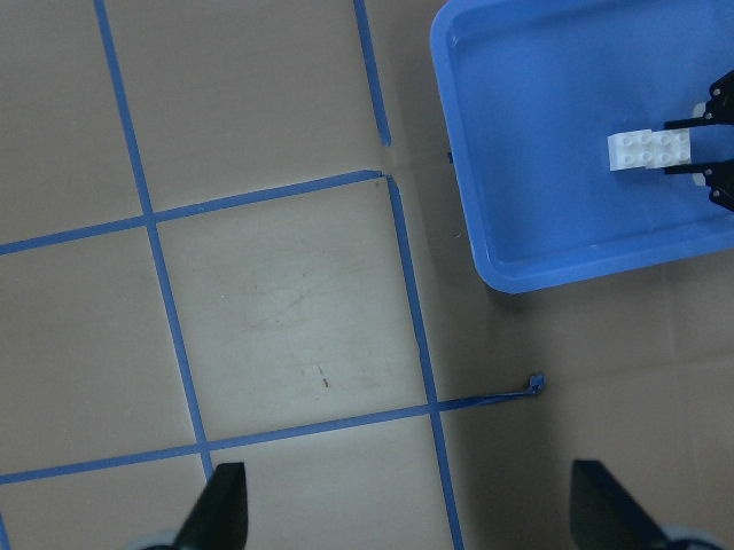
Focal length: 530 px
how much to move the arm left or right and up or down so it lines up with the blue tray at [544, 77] 5.7 inches right, 8.0 inches up
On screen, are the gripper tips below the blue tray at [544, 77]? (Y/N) Y
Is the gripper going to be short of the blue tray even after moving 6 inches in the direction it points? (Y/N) Y
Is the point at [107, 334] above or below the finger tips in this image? above
